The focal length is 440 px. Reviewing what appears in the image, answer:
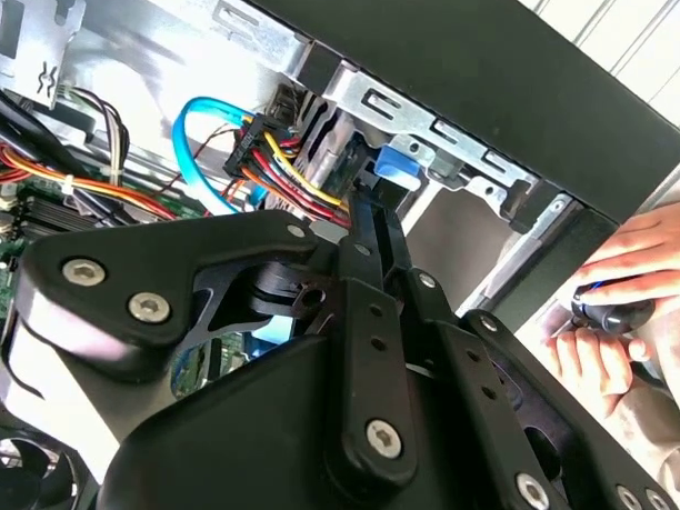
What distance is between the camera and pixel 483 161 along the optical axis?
0.148 meters

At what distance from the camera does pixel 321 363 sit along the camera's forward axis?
8.3 centimetres

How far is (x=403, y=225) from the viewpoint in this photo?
177mm

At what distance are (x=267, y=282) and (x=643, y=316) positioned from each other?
0.397 m

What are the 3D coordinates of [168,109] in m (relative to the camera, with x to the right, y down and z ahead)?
(-0.113, -0.096, 0.285)

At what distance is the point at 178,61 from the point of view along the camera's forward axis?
0.884ft

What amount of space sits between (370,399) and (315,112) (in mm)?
179

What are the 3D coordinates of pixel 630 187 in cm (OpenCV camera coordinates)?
(10.3, -2.4, 15.5)

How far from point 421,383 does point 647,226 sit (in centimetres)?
35.8

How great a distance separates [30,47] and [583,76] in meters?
0.236

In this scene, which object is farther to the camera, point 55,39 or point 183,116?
point 55,39

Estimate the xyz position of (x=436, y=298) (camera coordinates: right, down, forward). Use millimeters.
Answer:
(26, 12, 119)

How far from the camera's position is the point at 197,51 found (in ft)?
0.879

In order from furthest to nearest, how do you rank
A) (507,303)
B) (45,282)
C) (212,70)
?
(212,70) > (507,303) > (45,282)

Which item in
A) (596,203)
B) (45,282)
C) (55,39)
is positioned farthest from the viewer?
(55,39)

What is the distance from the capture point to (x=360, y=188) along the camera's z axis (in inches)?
6.46

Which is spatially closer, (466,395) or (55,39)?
(466,395)

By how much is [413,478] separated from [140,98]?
290 mm

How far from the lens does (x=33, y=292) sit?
6.5cm

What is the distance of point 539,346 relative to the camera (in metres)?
0.464

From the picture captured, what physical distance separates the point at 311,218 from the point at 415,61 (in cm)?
7.5

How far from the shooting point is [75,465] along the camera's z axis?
34.4cm

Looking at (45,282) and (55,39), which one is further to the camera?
(55,39)
